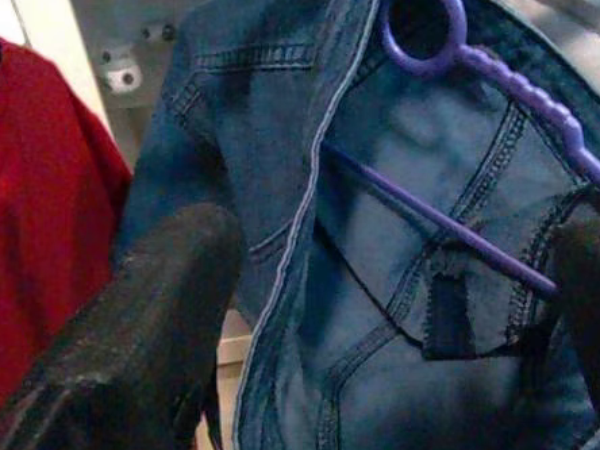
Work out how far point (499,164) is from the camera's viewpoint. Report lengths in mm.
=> 208 mm
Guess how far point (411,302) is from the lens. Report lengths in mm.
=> 219 mm
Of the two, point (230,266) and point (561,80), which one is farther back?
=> Point (561,80)
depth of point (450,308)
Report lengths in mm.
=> 209 mm
